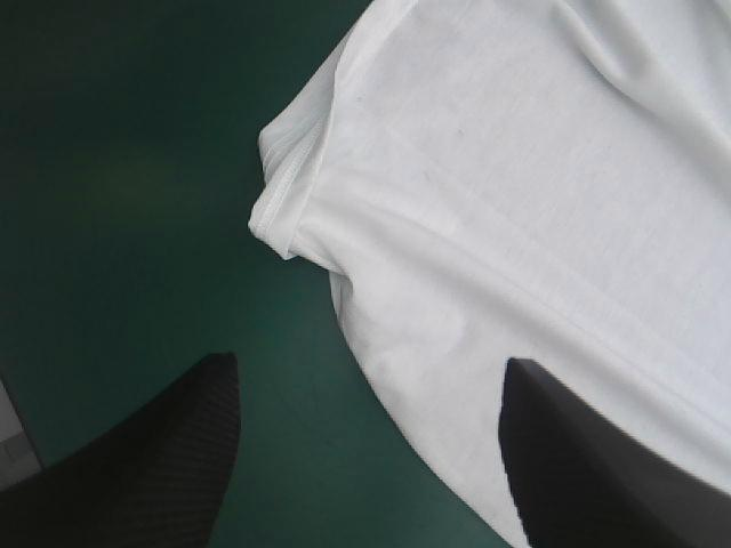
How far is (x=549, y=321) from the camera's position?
309mm

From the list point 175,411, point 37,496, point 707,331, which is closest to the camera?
point 37,496

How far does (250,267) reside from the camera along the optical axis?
0.341 meters

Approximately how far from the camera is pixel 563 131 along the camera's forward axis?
0.342m

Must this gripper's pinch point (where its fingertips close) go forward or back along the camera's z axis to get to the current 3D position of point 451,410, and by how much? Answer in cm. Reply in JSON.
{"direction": "forward", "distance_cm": 19.2}

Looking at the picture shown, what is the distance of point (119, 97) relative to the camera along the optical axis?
0.367 m

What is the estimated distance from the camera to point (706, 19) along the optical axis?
35.0 centimetres

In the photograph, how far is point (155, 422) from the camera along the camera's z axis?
0.291 feet

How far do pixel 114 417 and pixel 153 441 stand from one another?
11.05 inches

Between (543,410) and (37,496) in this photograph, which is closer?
(37,496)

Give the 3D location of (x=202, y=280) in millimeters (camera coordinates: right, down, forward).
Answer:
(-98, 20, 342)

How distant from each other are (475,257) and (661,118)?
141 millimetres

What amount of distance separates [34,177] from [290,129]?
16.6cm

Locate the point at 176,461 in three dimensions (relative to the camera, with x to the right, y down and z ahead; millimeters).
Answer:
(-29, 33, 87)

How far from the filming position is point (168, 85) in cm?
36.6

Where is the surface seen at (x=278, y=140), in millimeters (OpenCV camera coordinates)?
(-53, -66, 347)

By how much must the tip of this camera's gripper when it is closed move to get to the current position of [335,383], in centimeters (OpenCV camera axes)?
(-1.8, 4.6, 20.4)

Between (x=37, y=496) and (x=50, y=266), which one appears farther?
(x=50, y=266)

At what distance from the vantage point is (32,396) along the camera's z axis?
0.336 metres

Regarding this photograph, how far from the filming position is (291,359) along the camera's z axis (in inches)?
13.00

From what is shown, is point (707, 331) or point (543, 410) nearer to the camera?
point (543, 410)

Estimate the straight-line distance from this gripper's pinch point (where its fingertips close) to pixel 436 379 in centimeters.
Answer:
20.1

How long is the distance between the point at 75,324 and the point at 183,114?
0.475 ft

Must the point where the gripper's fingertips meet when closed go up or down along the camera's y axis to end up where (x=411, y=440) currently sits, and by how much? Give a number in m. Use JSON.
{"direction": "down", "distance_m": 0.074}

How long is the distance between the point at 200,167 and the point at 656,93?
282mm

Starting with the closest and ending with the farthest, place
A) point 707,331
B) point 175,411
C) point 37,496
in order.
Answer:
point 37,496, point 175,411, point 707,331

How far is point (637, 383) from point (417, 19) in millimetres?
254
